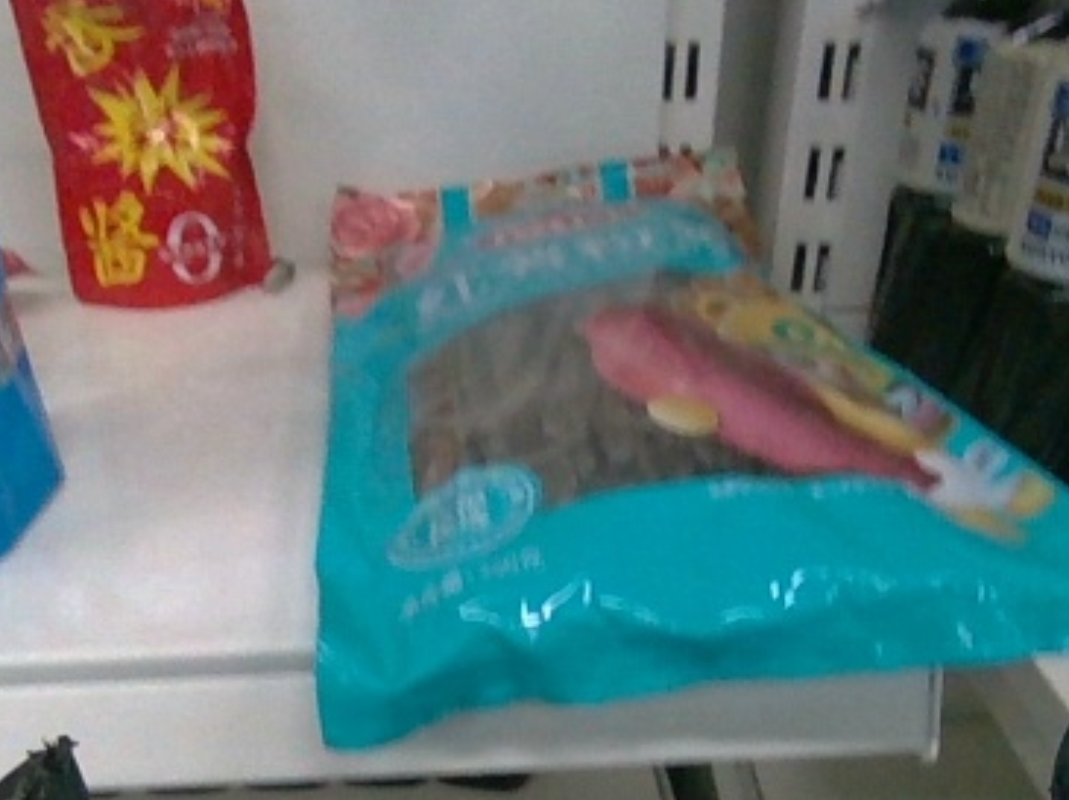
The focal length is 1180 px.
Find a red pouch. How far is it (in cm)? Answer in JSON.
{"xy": [133, 36], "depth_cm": 49.8}
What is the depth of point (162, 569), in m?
0.341
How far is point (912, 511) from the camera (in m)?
0.291
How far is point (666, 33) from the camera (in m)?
0.561
